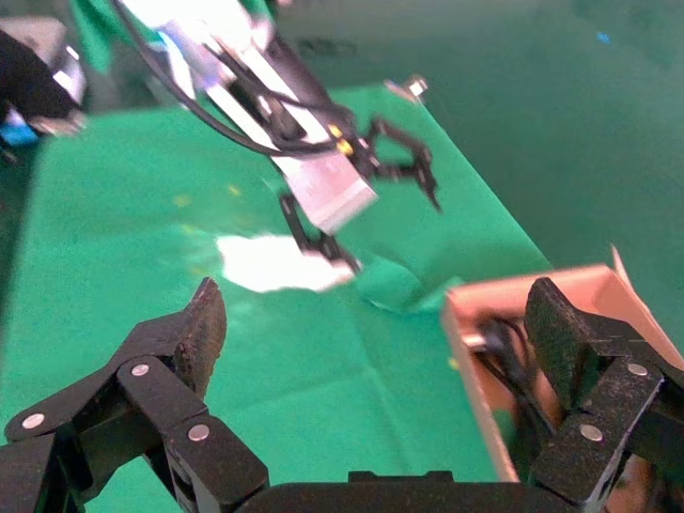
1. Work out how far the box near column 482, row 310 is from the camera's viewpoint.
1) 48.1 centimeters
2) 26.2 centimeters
1
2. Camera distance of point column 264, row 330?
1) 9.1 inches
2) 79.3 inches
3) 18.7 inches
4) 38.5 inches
3
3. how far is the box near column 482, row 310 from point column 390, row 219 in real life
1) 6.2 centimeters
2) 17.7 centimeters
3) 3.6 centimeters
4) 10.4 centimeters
2
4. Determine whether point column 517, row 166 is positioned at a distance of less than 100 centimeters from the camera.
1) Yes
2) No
2
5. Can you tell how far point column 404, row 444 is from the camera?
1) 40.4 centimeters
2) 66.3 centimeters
1
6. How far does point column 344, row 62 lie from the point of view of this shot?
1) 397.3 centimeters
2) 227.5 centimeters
2
